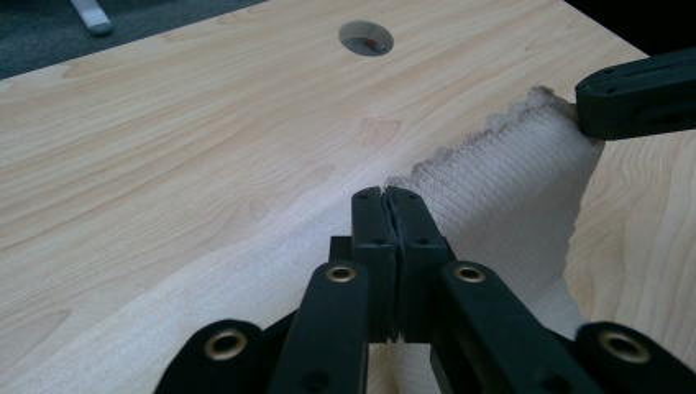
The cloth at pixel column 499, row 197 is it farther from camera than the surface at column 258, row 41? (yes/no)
no

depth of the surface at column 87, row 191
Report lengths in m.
around 0.207 metres

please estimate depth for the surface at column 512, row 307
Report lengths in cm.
around 6.2 centimetres

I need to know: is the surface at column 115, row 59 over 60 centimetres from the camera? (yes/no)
no

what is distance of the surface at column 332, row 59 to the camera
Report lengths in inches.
around 11.7 inches

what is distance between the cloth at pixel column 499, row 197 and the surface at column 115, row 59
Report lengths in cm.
around 28.4 centimetres

